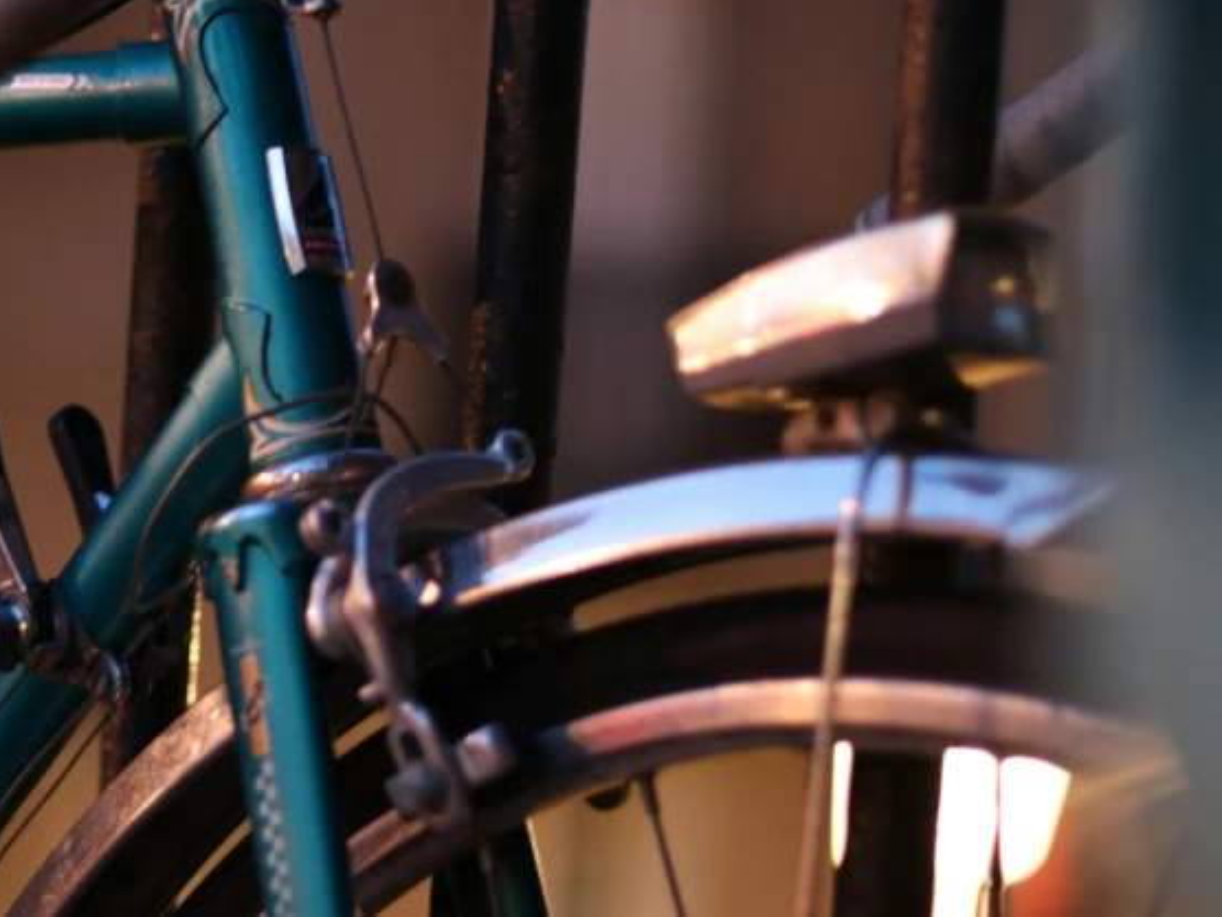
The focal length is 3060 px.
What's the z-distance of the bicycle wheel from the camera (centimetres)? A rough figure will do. 82 centimeters.
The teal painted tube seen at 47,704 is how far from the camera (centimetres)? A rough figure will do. 98 centimeters.
